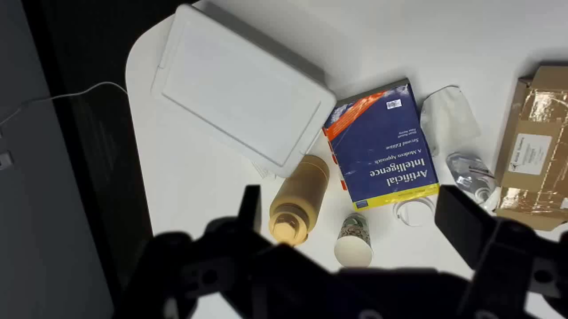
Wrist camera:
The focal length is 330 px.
Measure how much further back the point at (109, 217) is relative to the patterned paper cup at (353, 248). [inches] A rough figure will do. Just the number.
=> 56
From this vantage point, how far off is the point at (80, 115), in inches? A rough figure will do. Just the number.
=> 74
Say the depth of the point at (498, 47). [inches] A rough figure will do. Just the number.
=> 23
Which one is less deep in the scene, the point at (102, 99) or the point at (466, 29)?
=> point at (466, 29)
Camera-to-point at (217, 36) range, in inches? A rough figure will do. Just the number.
=> 23
Tell me the distance from the camera to the point at (439, 121). [inches] A rough figure will do. Just the number.
=> 26
Measure the patterned paper cup at (353, 248) to the point at (80, 115), straight line. [inches] A rough figure will do. Just the number.
=> 72
